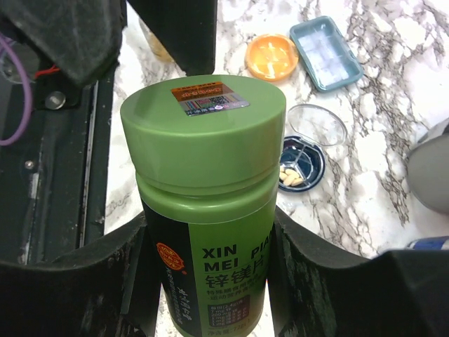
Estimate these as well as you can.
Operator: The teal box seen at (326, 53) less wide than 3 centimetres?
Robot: No
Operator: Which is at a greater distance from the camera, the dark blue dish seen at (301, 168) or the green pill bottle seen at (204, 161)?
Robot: It's the dark blue dish.
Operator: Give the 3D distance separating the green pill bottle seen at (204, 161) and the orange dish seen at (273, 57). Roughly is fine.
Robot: That's roughly 38 centimetres.
